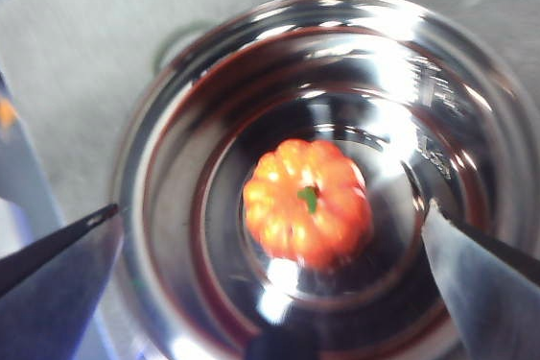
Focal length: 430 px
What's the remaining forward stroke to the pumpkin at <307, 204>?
0.100 m more.
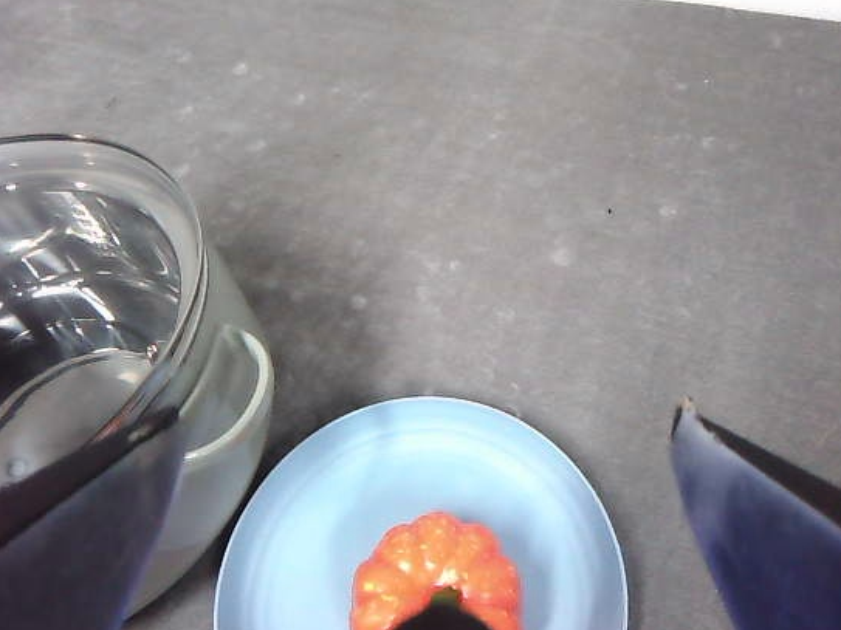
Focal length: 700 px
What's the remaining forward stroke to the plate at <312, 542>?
0.187 m more.
